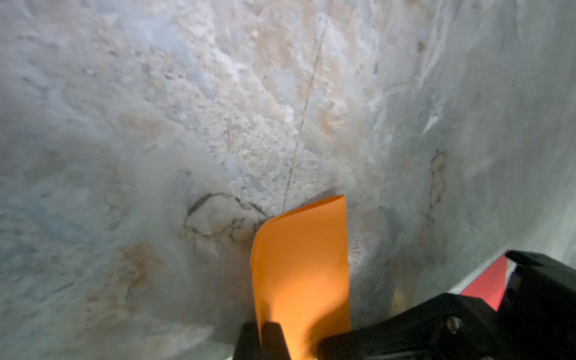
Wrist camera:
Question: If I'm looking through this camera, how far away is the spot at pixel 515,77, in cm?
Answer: I'd say 16.4 centimetres.

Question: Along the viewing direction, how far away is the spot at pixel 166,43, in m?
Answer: 0.066 metres.

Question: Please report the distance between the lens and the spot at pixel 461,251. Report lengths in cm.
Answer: 17.3 centimetres, roughly.

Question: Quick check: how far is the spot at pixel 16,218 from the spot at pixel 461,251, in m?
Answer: It's about 0.218 metres.

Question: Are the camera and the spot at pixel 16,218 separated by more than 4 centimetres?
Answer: yes

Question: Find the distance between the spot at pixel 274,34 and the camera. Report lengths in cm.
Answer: Close to 8.2 centimetres.

